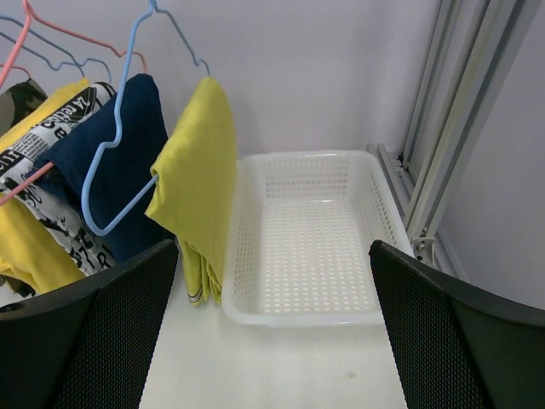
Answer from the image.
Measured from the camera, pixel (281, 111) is 75.1 centimeters away.
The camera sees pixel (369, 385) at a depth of 44.6 centimeters.
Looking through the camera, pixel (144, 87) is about 47.7 centimeters away.
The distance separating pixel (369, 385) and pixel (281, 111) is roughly 56.2 centimeters.
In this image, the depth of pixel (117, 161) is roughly 39.8 centimeters.
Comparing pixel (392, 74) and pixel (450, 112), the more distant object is pixel (392, 74).
